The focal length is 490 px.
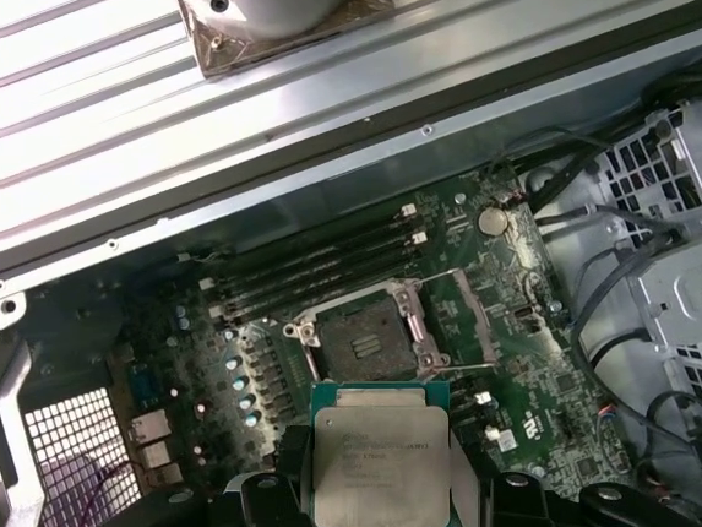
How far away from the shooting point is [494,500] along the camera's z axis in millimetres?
107

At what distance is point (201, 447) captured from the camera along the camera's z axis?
1.078 feet

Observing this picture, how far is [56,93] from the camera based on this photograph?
0.381 m

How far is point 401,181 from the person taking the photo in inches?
12.30

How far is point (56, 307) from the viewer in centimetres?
23.9

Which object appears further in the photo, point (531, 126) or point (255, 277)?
point (255, 277)

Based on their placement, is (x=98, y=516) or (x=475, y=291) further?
(x=475, y=291)

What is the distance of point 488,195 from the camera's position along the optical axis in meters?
0.347

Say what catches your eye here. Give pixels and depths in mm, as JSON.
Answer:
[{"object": "cpu cover", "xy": [422, 318], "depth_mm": 332}]

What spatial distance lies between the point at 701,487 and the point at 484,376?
15.8 centimetres

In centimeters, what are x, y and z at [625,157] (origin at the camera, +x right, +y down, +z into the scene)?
(18.3, -7.1, 32.1)

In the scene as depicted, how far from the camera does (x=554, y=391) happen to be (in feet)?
1.105

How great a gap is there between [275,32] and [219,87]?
0.199ft

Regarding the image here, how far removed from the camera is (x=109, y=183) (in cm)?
37.7

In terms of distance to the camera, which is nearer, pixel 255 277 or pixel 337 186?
pixel 337 186

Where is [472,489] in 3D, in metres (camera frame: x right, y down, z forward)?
(0.031, 0.058, 0.124)

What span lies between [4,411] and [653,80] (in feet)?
1.248

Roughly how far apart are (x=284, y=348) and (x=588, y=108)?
9.86 inches
